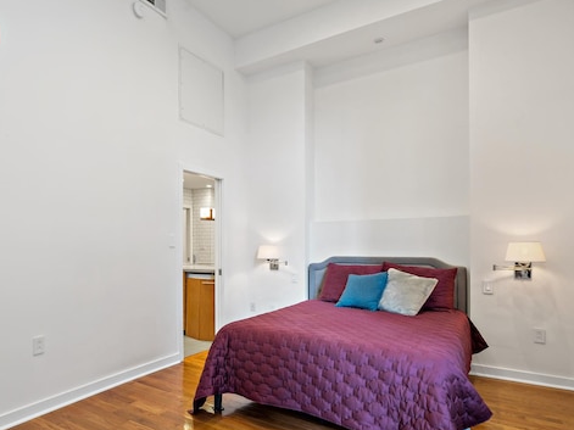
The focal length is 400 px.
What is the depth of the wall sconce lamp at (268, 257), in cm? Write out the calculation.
Edge pixels: (271, 244), (271, 270)
Physical span ≈ 30.8 cm
Span in pixels = 270 - 244 = 26 px
Depth = focal length · physical span / span in pixels = 400 · 30.8 / 26 = 473.8 cm
